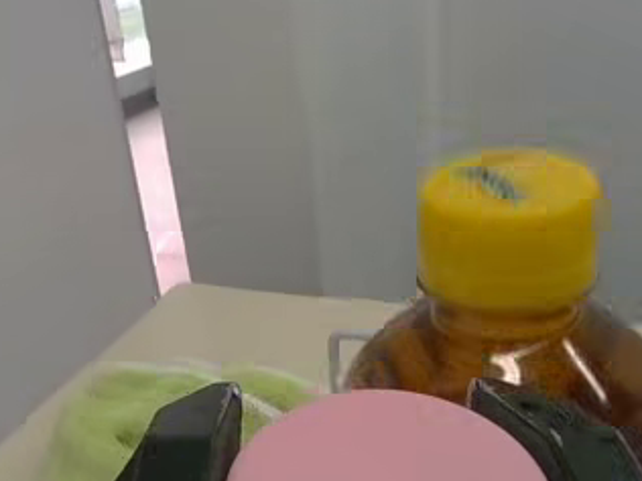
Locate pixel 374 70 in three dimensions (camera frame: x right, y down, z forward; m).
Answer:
(0.053, -0.167, 0.819)

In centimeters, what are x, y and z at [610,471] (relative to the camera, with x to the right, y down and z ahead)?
(2.6, 2.1, 7.1)

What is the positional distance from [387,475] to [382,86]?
77.1 centimetres

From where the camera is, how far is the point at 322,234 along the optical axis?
893 millimetres

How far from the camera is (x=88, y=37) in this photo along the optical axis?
2.536 feet

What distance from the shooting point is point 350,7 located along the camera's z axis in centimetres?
80.4

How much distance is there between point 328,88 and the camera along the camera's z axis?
2.734ft

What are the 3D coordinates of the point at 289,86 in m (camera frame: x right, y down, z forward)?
(-0.032, -0.151, 0.814)

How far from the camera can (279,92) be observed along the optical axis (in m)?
0.819

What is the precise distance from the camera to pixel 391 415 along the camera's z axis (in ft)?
0.266

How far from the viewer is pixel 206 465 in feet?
0.230

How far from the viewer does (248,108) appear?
2.743 ft

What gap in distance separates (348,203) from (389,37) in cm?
17.4

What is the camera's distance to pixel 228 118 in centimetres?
84.8
